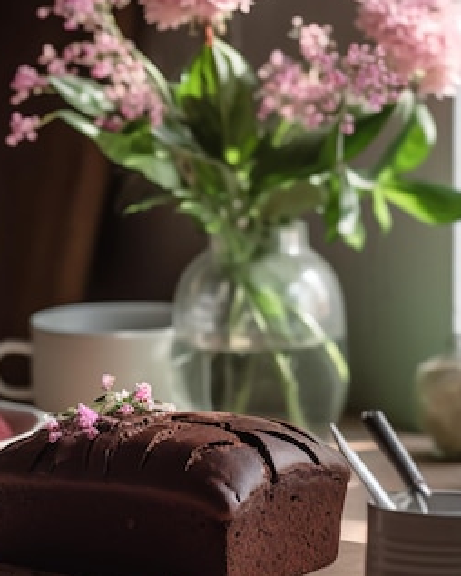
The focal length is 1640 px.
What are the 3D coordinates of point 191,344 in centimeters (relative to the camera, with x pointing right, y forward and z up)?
(-4, 172, -6)

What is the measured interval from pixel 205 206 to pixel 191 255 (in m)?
0.59

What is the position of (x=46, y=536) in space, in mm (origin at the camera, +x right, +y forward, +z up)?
(-129, 1149, -174)

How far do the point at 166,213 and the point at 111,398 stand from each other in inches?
46.2

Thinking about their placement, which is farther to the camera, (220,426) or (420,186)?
(420,186)

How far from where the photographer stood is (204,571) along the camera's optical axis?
1071 mm

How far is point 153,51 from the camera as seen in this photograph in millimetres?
2343

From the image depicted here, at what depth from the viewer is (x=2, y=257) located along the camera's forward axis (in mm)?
2296

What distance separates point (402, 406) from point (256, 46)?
0.53m

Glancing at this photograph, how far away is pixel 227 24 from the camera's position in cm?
219

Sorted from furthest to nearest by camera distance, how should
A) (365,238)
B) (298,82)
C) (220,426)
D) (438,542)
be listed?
(365,238) > (298,82) > (220,426) > (438,542)

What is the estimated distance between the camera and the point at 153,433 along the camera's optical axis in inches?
44.3

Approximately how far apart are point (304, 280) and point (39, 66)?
2.43ft

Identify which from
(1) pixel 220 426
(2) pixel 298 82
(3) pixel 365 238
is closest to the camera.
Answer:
(1) pixel 220 426

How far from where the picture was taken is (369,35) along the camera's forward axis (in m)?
1.61

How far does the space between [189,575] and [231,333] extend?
0.63 metres

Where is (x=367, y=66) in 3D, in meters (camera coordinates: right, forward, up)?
(0.13, 1.62, 0.22)

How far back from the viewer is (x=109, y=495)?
1.11 metres

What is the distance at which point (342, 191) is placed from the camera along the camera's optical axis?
1676 millimetres

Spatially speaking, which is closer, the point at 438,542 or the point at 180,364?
the point at 438,542

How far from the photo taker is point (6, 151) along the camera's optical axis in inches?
91.4

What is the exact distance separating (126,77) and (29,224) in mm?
678

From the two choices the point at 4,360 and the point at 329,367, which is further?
the point at 4,360
